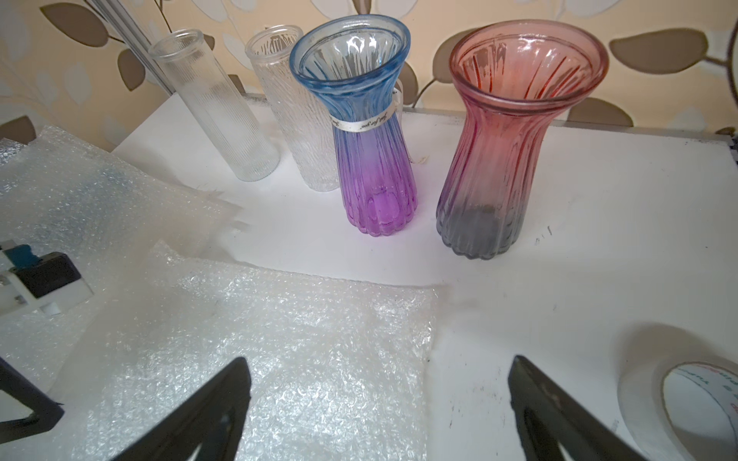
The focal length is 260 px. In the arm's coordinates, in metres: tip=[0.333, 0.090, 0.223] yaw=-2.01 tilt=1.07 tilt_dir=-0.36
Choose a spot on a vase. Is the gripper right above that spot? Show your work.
Vase: pixel (526, 68)
Spot straight below the gripper: (401, 401)
Gap right in the image ≈ 0.120 m
Gap up in the image ≈ 0.207 m
Image right, in the arm's axes = (cos(yaw), sin(yaw)) = (cos(-2.01), sin(-2.01)) = (-0.425, -0.905)
Image up, in the arm's axes = (-sin(yaw), cos(yaw)) = (0.905, -0.425)
Move = gap right × image right + gap up × image up = 0.120 × (-0.425, -0.905) + 0.207 × (0.905, -0.425) = (0.136, -0.197) m
Goal = tip + move = (0.333, 0.090) + (0.136, -0.197) = (0.469, -0.107) m
Length of the move = √(0.136² + (-0.197)²) = 0.239 m
Lined up (within 0.02 m)? 0.239 ≥ 0.02, so no
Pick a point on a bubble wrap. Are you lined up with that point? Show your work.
Bubble wrap: pixel (331, 340)
Spot straight below the gripper: (401, 401)
Gap right in the image ≈ -0.080 m
Gap up in the image ≈ 0.057 m
Image right, in the arm's axes = (cos(yaw), sin(yaw)) = (cos(-2.01), sin(-2.01)) = (-0.425, -0.905)
Image up, in the arm's axes = (-sin(yaw), cos(yaw)) = (0.905, -0.425)
Move = gap right × image right + gap up × image up = -0.080 × (-0.425, -0.905) + 0.057 × (0.905, -0.425) = (0.086, 0.048) m
Goal = tip + move = (0.333, 0.090) + (0.086, 0.048) = (0.419, 0.138) m
Length of the move = √(0.086² + 0.048²) = 0.098 m
Lined up (within 0.02 m)? 0.098 ≥ 0.02, so no
